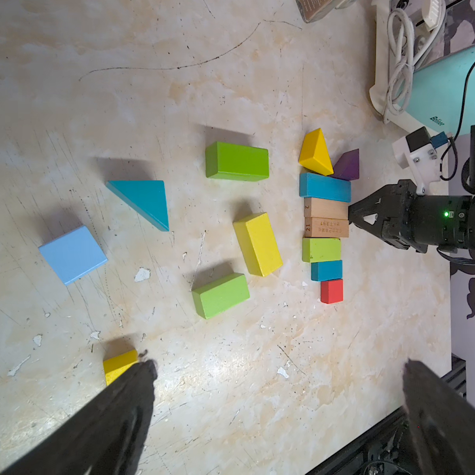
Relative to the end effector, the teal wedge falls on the left.
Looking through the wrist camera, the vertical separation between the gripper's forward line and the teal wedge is 9mm up.
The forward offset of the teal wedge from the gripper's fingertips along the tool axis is 139mm.
